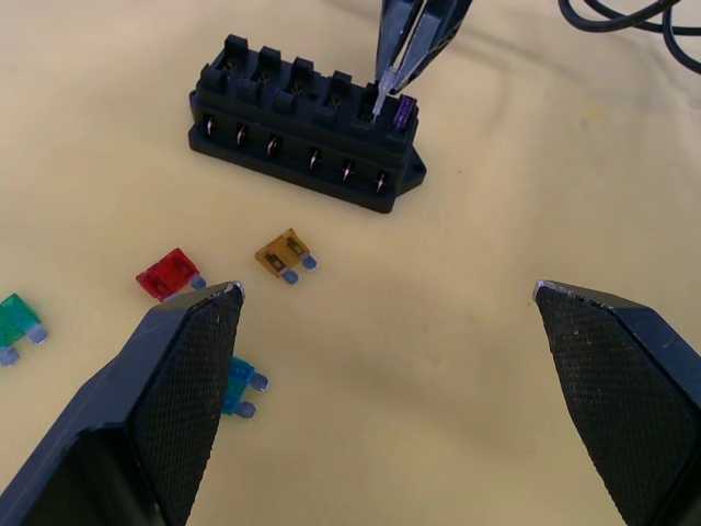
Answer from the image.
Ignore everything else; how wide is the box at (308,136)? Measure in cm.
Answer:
4.7
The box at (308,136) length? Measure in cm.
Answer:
10.2
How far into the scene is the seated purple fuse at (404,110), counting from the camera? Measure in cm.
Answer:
17.3
